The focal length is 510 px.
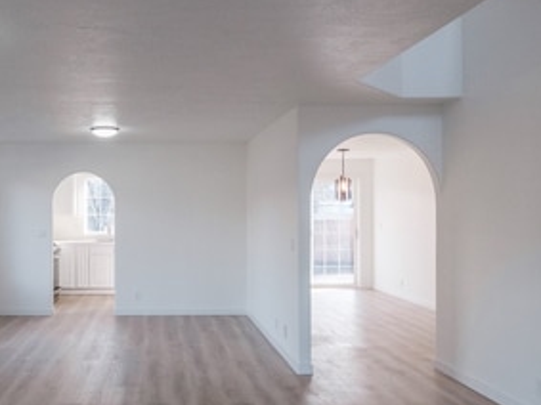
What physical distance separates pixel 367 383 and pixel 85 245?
5.65 metres

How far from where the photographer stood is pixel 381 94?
465cm

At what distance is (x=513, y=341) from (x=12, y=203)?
590 centimetres

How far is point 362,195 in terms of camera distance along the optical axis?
1069 cm

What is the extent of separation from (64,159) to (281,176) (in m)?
3.28

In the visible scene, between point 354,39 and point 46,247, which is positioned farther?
point 46,247

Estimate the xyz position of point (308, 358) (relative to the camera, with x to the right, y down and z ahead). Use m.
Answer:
(0.29, 1.46, 4.99)

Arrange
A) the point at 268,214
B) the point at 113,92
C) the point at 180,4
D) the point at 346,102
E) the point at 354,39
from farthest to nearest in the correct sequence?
the point at 268,214
the point at 346,102
the point at 113,92
the point at 354,39
the point at 180,4

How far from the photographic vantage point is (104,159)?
6883mm

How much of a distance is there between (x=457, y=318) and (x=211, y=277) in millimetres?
3319

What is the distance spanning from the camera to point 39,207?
6661mm

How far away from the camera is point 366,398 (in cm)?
442

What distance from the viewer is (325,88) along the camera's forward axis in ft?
14.1

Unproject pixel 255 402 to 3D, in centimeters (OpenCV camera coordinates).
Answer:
(-16, 159, 413)

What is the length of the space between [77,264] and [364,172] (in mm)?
5839

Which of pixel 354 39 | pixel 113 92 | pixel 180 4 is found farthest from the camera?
pixel 113 92

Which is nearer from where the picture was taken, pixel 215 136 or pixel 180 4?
pixel 180 4

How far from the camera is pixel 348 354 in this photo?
5.75 m

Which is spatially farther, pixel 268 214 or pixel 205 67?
pixel 268 214

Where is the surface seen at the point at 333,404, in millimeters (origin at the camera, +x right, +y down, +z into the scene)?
(433, 1580, 4228)

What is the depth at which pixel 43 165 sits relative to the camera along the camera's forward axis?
667cm

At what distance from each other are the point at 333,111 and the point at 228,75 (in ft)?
5.24

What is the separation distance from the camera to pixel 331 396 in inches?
173
